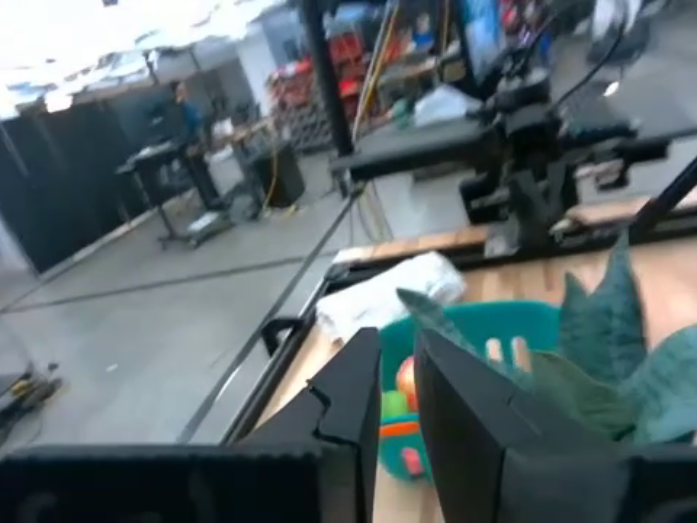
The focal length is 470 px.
| measured depth of pixel [190, 21] | 485 cm. |
| depth reading for pixel [249, 164] | 460 cm. |
| pixel [249, 164] distance from pixel [190, 21] | 168 cm. |
| estimated depth of pixel [186, 22] | 483 cm. |
| pixel [34, 276] range from camera | 471 cm. |
| Euclidean pixel [186, 22]–pixel [58, 84] | 139 cm. |
| pixel [58, 84] range from camera | 456 cm. |
